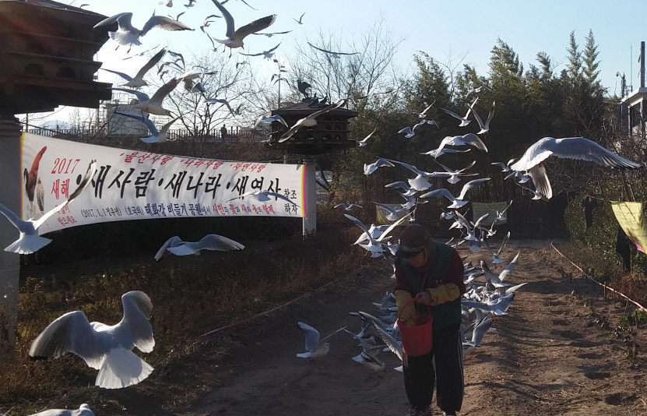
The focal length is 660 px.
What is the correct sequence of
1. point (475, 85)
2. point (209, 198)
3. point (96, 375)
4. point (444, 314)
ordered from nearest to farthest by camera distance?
point (444, 314)
point (96, 375)
point (209, 198)
point (475, 85)

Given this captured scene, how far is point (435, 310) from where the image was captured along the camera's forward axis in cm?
463

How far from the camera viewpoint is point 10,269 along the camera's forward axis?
581cm

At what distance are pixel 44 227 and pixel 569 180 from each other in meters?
12.5

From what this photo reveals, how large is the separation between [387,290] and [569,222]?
9.00m

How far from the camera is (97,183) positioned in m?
8.77

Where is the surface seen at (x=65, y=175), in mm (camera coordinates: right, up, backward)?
(-2833, 356, -7120)

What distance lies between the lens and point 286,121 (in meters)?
11.9

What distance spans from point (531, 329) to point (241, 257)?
4779mm

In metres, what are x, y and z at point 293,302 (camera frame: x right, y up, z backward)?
(-0.41, -1.28, -8.83)

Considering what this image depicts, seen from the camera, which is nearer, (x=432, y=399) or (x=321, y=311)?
(x=432, y=399)

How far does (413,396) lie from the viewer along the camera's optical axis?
474 centimetres

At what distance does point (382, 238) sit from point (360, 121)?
52.6 feet

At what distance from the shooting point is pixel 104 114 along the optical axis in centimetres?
2226

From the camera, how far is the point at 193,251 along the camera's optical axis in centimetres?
533

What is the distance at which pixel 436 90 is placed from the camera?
24.5 m

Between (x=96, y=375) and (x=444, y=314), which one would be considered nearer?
(x=444, y=314)

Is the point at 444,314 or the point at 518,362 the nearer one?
the point at 444,314

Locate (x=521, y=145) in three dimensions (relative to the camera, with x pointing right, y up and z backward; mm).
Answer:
(7118, 2255, -23894)

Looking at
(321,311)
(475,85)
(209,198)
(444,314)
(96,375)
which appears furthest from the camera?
(475,85)

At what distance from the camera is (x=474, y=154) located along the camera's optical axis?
23.0m

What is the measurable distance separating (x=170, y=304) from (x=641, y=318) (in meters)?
5.63

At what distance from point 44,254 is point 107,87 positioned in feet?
28.2
